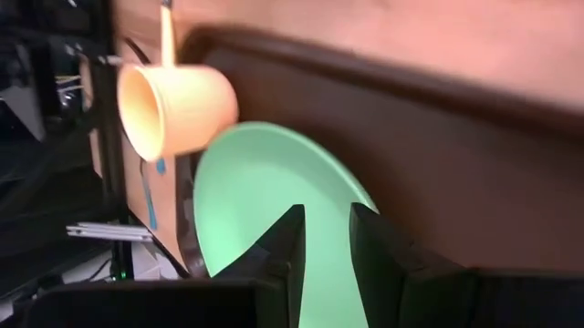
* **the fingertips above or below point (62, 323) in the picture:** Above
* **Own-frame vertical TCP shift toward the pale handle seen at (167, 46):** Up
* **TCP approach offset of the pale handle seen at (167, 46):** 11.9 in
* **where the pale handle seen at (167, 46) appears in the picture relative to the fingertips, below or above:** Above
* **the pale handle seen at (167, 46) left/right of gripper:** Left
